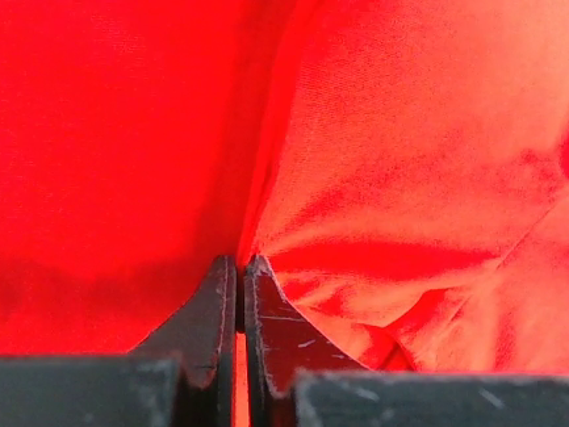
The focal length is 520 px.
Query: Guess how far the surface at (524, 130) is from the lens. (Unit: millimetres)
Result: I'd estimate 190 millimetres.
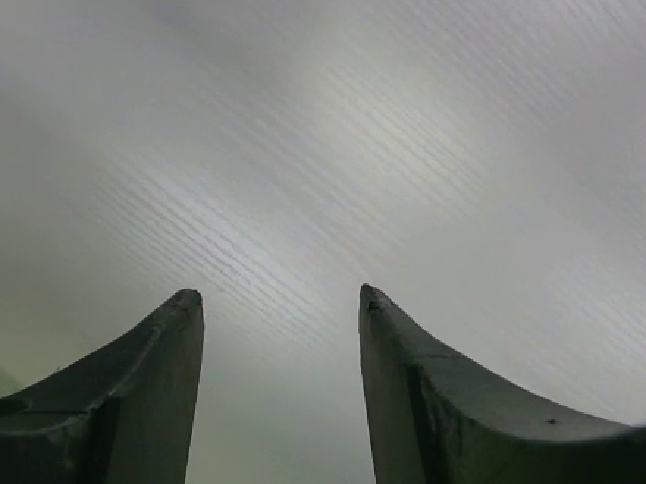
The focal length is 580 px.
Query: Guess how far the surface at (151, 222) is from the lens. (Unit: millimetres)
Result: I'd estimate 237 millimetres.
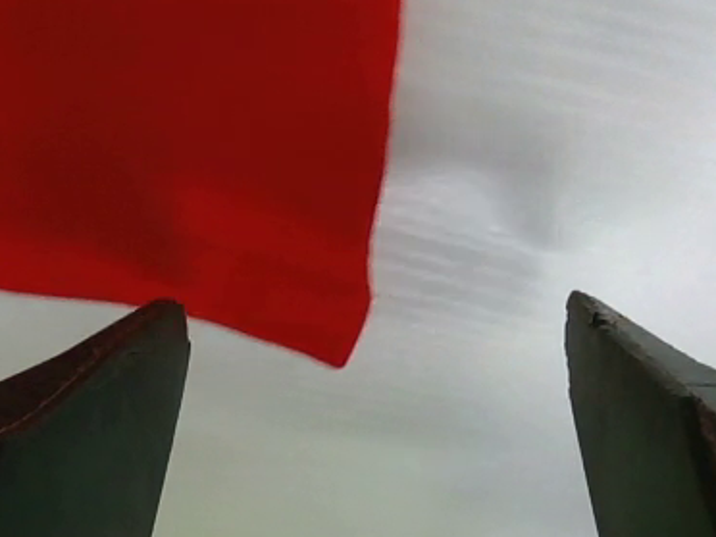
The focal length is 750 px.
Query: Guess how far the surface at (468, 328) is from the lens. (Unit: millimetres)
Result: I'd estimate 174 millimetres.
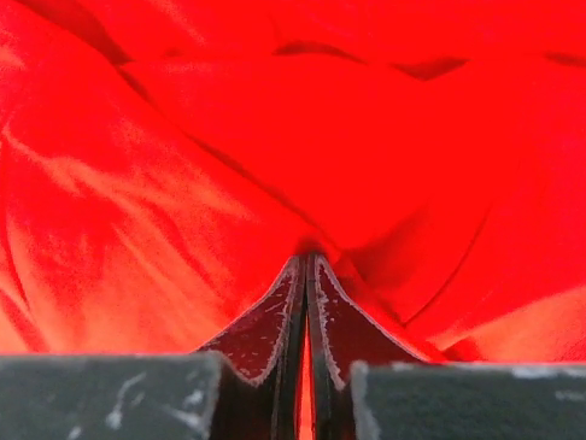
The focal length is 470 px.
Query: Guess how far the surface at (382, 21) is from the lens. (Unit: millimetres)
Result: I'd estimate 117 millimetres.
